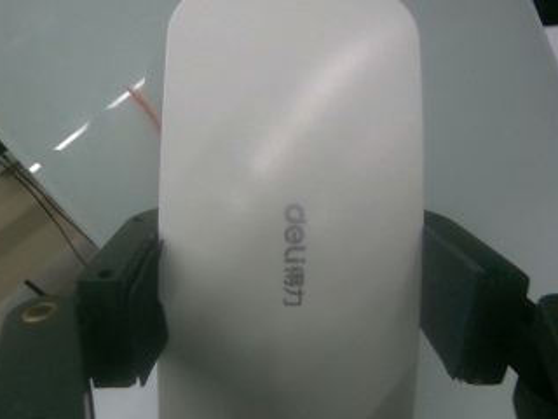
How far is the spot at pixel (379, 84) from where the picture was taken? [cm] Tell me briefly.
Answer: Maybe 8.9 cm.
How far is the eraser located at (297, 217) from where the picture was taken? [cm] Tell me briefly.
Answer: Maybe 8.3 cm.
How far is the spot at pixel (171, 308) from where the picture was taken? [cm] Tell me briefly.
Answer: Maybe 8.4 cm.
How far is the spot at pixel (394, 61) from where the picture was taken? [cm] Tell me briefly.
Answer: Maybe 9.1 cm.
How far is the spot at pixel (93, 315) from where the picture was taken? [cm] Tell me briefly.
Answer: Maybe 6.6 cm.
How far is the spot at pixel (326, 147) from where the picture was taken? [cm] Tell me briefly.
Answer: Maybe 8.5 cm.
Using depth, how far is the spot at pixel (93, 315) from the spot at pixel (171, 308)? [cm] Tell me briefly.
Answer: Around 2.0 cm.
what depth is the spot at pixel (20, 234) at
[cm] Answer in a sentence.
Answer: The camera is 118.4 cm from the spot at pixel (20, 234).
